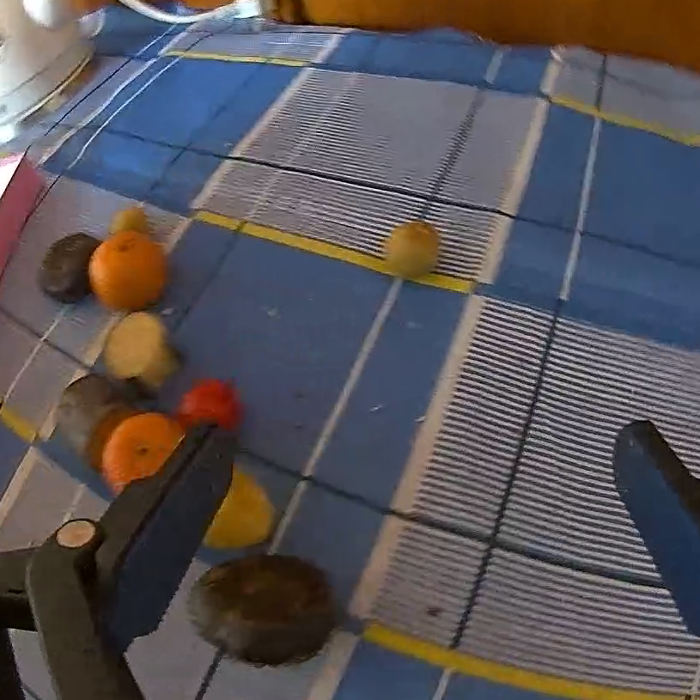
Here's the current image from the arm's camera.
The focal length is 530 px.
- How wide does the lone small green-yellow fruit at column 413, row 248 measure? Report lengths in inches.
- 1 in
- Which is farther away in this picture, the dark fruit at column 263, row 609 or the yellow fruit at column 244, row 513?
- the yellow fruit
